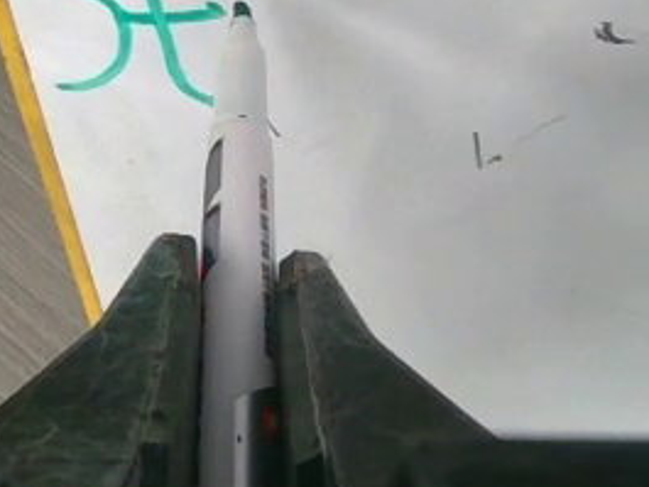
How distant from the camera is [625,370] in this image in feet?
0.737

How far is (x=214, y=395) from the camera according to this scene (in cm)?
11.3

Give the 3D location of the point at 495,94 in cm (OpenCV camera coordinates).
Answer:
(2.9, -2.6, 18.3)

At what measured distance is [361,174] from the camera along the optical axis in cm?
21.1

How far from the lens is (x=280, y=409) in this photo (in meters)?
0.110

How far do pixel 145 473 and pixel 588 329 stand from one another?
0.160 metres

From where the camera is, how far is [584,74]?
0.173 metres

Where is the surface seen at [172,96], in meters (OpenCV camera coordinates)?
(-0.032, -0.031, 0.220)

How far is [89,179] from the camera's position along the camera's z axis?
0.250 m

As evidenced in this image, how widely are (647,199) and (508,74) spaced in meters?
0.034

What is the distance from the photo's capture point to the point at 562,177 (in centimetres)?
19.2

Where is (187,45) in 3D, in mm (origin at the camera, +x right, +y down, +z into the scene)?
(-27, -39, 207)

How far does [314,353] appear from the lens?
4.07 inches

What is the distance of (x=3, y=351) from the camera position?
379 millimetres
